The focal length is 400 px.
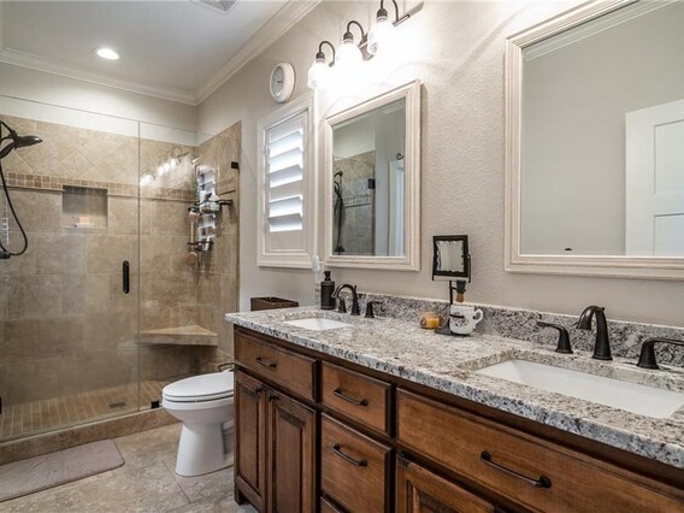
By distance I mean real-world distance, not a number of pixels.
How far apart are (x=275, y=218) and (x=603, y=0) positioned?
6.68 feet

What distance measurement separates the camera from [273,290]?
272cm

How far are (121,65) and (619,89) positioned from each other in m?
3.48

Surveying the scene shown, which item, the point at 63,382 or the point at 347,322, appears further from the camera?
the point at 63,382

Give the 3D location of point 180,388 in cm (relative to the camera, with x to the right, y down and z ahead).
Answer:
(-91, 74, 225)

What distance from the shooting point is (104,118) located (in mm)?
3264

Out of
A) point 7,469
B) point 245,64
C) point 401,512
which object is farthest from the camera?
point 245,64

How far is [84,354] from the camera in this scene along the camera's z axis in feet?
10.4

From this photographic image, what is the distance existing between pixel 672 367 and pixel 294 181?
2051 mm

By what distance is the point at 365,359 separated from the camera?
1131 mm

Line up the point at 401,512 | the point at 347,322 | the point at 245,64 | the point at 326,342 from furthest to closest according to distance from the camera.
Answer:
the point at 245,64, the point at 347,322, the point at 326,342, the point at 401,512

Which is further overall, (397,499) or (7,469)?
(7,469)

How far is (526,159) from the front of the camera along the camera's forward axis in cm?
135

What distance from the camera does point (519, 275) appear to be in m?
1.37

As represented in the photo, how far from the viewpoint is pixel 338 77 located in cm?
216

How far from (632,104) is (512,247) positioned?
1.75 feet

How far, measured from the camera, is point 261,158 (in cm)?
286

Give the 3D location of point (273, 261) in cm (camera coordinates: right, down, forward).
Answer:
(-45, 4, 268)

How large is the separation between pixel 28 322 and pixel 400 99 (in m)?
3.03

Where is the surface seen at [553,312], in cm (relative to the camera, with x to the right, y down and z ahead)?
(68, 18, 127)

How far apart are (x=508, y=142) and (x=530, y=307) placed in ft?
1.88

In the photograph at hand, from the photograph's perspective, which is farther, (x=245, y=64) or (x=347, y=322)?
(x=245, y=64)

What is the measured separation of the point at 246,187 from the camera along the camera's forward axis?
10.0 ft
